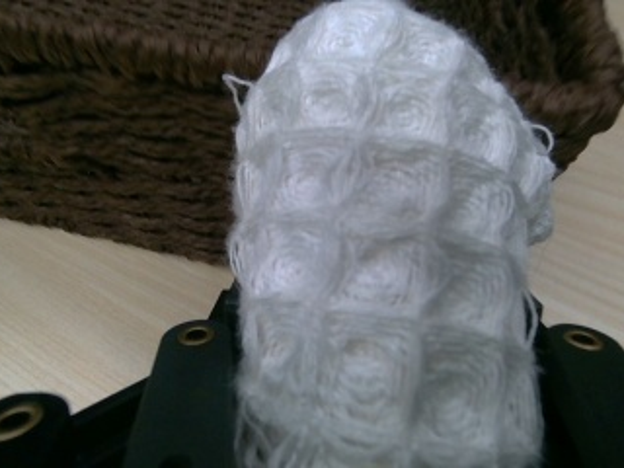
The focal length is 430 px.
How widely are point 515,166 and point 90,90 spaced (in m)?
0.100

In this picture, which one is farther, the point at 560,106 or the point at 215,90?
the point at 215,90

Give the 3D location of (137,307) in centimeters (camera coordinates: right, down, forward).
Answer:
(-7.8, 3.3, 19.0)

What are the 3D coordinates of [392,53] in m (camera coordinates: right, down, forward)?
(0.013, -0.029, 0.067)

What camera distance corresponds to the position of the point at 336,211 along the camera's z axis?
0.211ft

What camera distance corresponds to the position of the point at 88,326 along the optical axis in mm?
186

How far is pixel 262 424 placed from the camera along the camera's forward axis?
62 millimetres

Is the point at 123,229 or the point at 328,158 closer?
the point at 328,158

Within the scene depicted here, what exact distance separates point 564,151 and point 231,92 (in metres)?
0.070

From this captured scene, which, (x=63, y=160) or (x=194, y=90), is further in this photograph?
(x=63, y=160)

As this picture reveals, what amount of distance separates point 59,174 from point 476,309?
0.153 m

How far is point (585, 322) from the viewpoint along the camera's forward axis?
185 mm

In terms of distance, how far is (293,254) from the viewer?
6.5 cm

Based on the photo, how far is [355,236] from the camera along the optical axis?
0.063m

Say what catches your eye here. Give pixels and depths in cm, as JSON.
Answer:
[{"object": "cloth", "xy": [387, 244], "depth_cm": 6.2}]

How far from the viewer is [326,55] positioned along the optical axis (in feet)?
0.223

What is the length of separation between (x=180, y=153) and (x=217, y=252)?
0.065 metres

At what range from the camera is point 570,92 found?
8.0 centimetres
